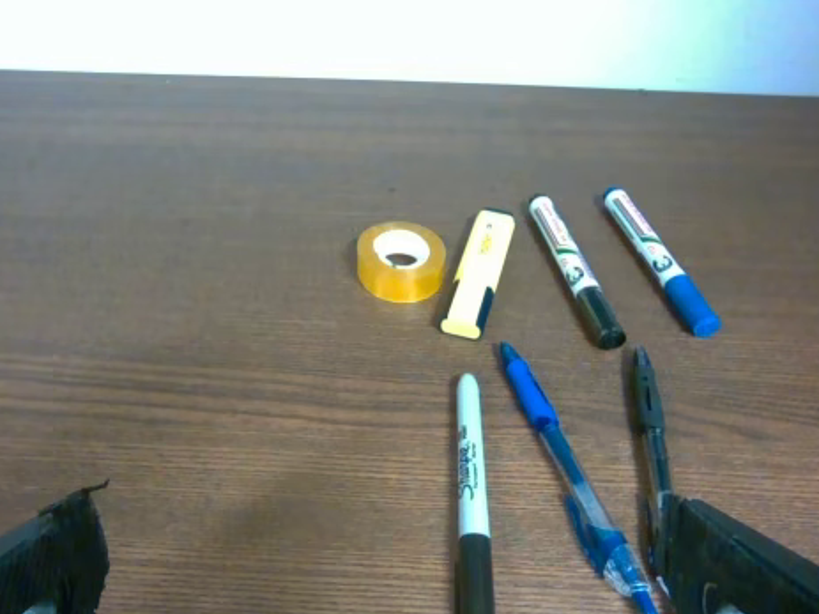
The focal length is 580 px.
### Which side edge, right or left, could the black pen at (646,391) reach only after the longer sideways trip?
Left

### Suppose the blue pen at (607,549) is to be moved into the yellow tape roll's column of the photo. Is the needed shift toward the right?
No

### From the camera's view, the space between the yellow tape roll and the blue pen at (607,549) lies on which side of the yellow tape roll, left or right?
Right

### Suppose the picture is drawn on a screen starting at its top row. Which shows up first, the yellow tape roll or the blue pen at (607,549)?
The yellow tape roll

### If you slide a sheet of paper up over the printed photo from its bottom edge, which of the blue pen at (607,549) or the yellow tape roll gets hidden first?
The blue pen

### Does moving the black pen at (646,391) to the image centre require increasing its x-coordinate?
No

